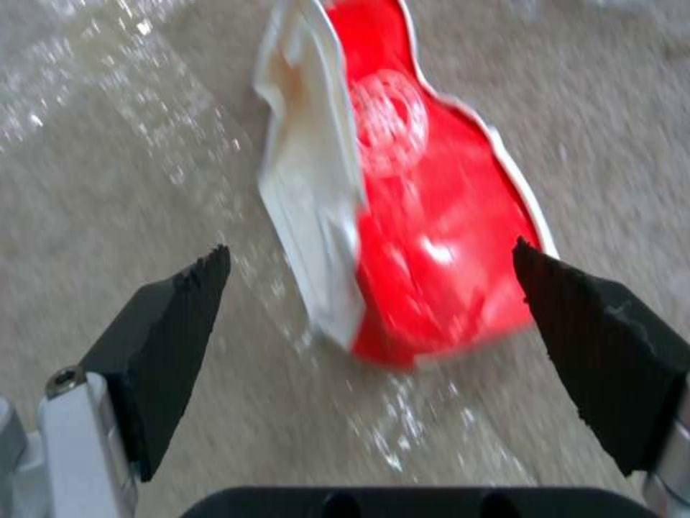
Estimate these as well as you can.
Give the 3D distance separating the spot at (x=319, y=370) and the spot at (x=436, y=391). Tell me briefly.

About 0.053 m.

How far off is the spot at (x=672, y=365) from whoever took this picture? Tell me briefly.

Estimated at 0.069 m.

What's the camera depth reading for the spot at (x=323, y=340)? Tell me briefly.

Roughly 0.162 m from the viewpoint.

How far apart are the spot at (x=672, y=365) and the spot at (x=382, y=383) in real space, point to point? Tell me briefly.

Just about 0.104 m.

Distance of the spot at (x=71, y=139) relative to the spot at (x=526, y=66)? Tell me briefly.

About 0.262 m.

